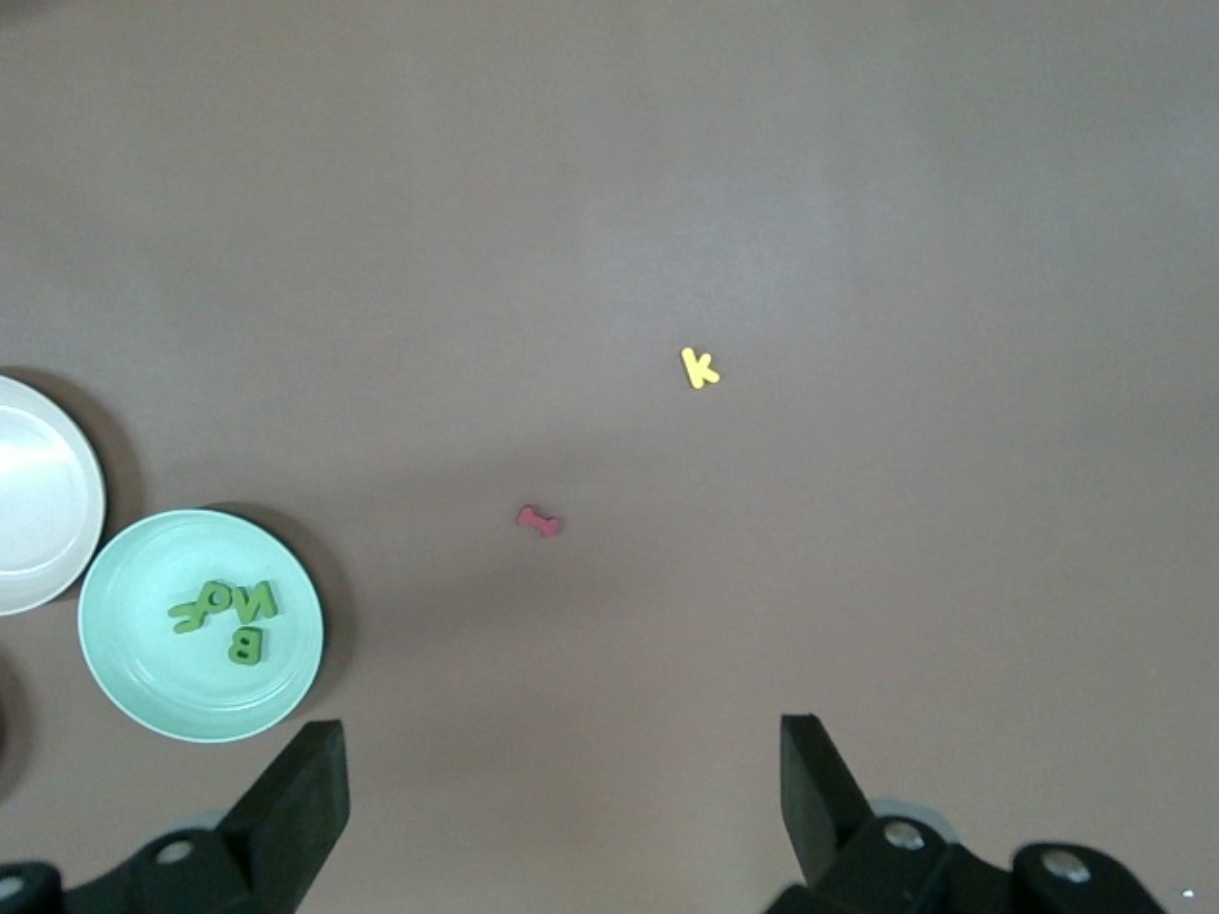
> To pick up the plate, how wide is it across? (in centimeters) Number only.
19.7
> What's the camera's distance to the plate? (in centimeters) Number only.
61.1
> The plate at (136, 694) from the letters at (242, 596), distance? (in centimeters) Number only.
12.3
